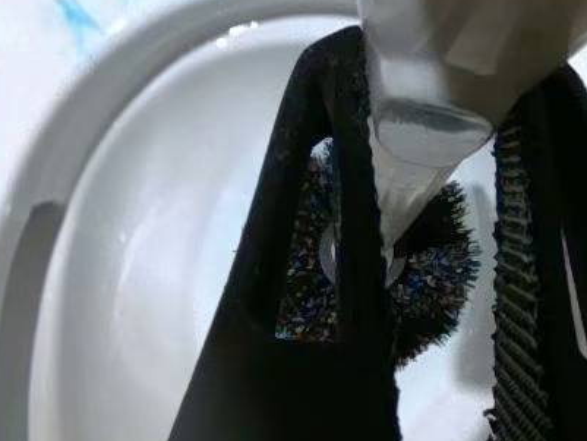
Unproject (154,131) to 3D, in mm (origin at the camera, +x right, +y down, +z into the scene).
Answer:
(-78, -52, 534)

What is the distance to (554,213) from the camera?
99mm

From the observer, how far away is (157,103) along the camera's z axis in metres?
0.521

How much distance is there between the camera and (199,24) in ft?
1.539

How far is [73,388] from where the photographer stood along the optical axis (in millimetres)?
543

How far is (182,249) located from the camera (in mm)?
581

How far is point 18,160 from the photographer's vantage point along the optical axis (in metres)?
0.461

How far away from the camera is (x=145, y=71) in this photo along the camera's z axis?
0.489m

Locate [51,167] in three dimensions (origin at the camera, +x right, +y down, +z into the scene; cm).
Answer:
(-12.2, -2.8, 48.7)

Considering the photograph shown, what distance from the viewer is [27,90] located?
458 mm

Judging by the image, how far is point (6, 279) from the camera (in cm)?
48.7

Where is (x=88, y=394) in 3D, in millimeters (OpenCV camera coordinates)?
(-114, 95, 551)
